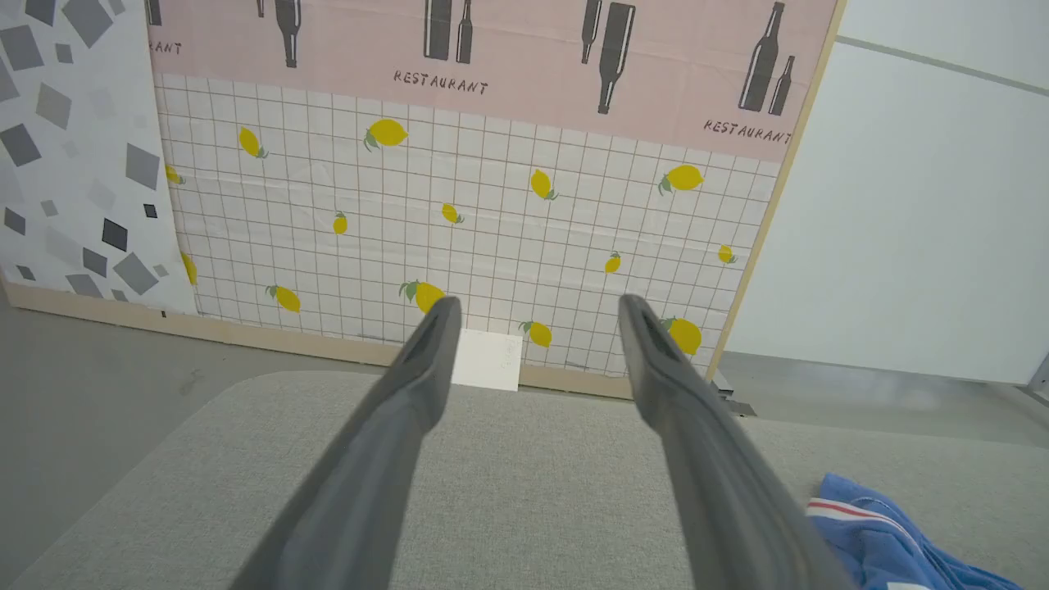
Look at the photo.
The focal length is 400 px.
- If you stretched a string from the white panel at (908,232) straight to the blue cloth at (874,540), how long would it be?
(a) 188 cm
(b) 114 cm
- (b)
